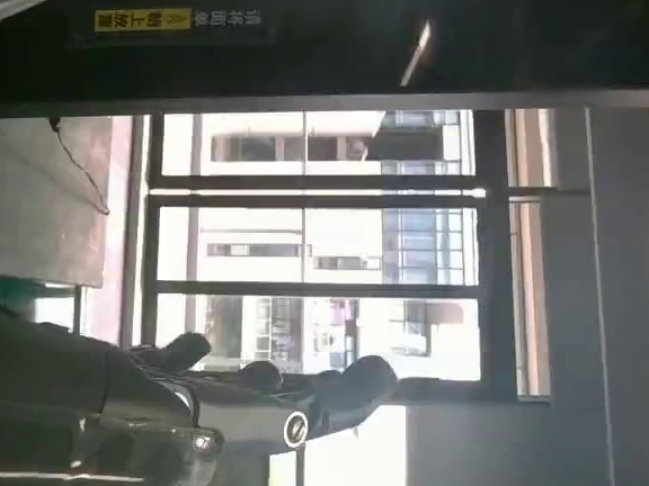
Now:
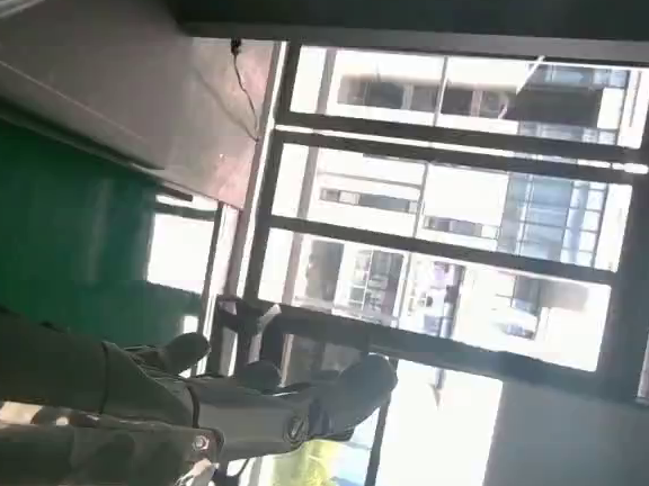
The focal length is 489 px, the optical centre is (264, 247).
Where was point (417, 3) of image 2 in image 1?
[216, 74]
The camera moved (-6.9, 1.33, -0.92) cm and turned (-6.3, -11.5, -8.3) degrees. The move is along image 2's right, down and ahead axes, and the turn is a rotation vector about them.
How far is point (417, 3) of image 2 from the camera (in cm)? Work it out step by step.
In image 1: (216, 74)
Lens distortion: small
With the camera's turn undone = (216, 74) rotated by (6.3, 11.5, 8.3) degrees = (345, 11)
Shift in x = 345 − 417 = -72 px
Pixels from centre = 345 − 264 = 81 px
Depth = (focal length × move right − pixels from centre × move ahead) ÷ shift = (489 × (-6.9) − 81 × (-0.92)) ÷ (-72) = (-3374.1 − (-74.52)) ÷ (-72) = -3299.58 ÷ (-72) = 45.8 cm
